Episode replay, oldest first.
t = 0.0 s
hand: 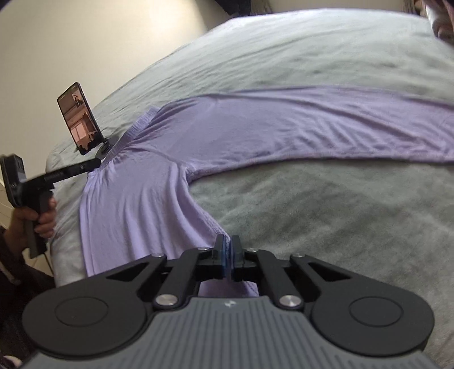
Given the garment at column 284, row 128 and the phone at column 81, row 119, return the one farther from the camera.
the phone
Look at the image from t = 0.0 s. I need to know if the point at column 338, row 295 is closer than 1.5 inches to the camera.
no
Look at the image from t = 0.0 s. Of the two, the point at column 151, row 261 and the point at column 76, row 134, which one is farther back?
the point at column 76, row 134
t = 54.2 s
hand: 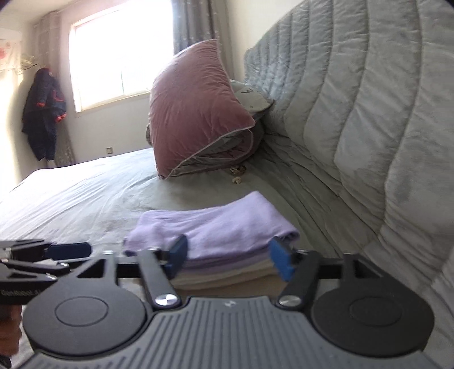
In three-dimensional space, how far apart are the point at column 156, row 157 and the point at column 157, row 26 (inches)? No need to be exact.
91 inches
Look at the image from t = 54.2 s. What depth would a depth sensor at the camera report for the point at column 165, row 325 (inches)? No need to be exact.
2 inches
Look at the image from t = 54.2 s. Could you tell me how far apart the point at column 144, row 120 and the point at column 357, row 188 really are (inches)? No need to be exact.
98 inches
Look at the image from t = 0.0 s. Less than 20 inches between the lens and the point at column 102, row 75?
no
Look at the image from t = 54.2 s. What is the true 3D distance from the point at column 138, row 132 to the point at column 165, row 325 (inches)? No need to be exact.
105 inches
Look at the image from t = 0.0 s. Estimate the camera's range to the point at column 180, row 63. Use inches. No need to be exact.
30 inches
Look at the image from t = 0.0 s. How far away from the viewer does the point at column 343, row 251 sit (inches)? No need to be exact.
5 inches
